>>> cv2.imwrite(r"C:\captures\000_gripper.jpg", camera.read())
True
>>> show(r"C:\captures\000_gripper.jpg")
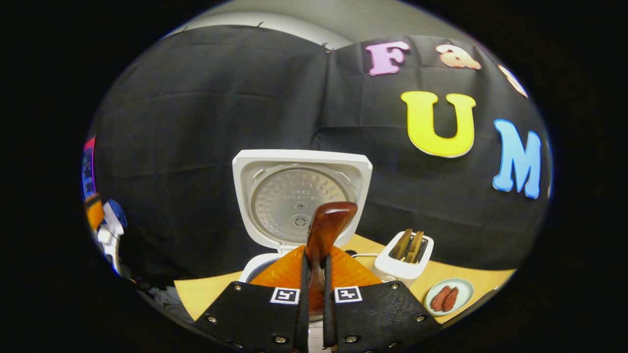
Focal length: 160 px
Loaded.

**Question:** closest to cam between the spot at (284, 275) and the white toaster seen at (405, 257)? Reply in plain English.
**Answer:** That's the spot at (284, 275).

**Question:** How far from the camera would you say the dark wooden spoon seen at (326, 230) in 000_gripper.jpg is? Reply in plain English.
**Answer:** 4 in.

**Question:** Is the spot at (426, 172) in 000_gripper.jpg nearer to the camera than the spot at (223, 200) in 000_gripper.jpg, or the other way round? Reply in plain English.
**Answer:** It looks like the spot at (426, 172) in 000_gripper.jpg is nearer.

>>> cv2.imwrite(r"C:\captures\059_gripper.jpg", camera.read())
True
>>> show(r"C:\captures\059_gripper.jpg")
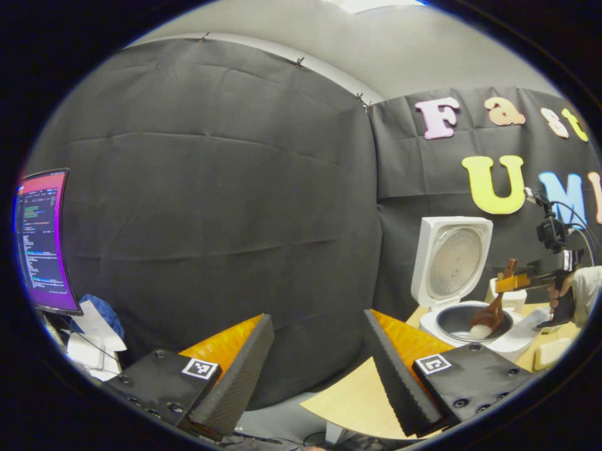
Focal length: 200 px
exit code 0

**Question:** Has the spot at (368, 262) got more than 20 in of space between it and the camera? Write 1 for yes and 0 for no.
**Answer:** 1

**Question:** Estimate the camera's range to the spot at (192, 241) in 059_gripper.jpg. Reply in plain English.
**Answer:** The spot at (192, 241) in 059_gripper.jpg sits about 21 in away.

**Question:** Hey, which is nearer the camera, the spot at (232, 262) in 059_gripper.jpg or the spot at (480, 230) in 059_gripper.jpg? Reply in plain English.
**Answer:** The spot at (480, 230) in 059_gripper.jpg is in front.

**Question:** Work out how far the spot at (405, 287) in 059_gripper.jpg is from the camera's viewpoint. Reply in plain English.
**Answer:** Depth: 38 in.

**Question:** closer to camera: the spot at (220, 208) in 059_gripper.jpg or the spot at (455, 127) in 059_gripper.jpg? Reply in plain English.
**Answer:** The spot at (220, 208) in 059_gripper.jpg is nearer the lens.

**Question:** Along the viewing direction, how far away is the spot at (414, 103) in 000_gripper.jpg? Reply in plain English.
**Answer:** Roughly 21 in.

